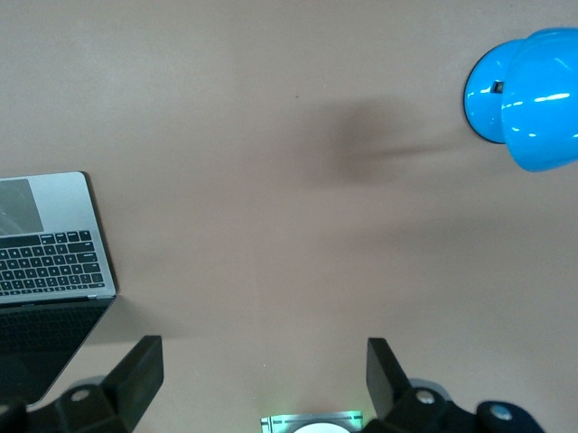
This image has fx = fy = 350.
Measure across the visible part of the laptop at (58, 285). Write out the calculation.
Physical size ≈ 28.2 cm
Endpoints: (58, 173), (58, 375)
Size in the image = 375 - 173 = 202 px
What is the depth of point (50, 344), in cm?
48.3
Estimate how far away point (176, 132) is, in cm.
50.7
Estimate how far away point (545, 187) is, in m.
0.543
